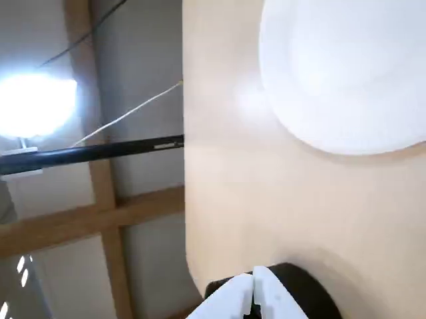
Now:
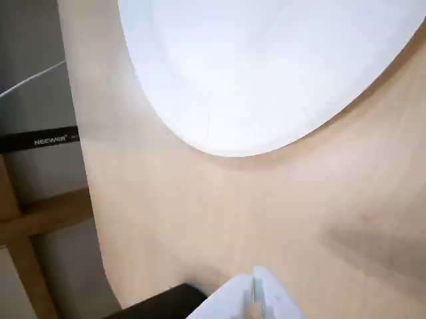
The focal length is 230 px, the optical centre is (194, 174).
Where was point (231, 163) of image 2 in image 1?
[348, 158]
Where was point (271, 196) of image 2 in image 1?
[386, 184]
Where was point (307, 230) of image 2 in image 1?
[418, 210]
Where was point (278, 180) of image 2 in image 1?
[394, 170]
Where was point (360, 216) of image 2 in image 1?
out of view
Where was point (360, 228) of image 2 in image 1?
out of view
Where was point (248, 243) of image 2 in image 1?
[359, 225]
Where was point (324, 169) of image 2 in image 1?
out of view
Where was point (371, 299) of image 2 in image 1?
out of view
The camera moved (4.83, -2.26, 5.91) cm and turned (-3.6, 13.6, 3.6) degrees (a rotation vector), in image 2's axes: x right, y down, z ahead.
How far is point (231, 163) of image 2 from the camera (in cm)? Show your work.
Match in image 1: (348, 158)
Lens distortion: small
Corrected for the turn = (348, 158) rotated by (3.6, -13.6, -3.6) degrees = (278, 139)
Shift in x = 278 - 231 = 47 px
Pixels from centre = 278 - 194 = 84 px
Depth = (focal length * move right - pixels from centre * move ahead) / shift = (230 * 4.83 - 84 * 5.91) / 47 = (1110.9 - 496.44) / 47 = 614.46 / 47 = 13.1 cm
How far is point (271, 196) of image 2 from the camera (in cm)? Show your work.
Match in image 1: (386, 184)
Lens distortion: small
Corrected for the turn = (386, 184) rotated by (3.6, -13.6, -3.6) degrees = (307, 160)
Shift in x = 307 - 271 = 36 px
Pixels from centre = 307 - 194 = 113 px
Depth = (focal length * move right - pixels from centre * move ahead) / shift = (230 * 4.83 - 113 * 5.91) / 36 = (1110.9 - 667.83) / 36 = 443.07 / 36 = 12.3 cm
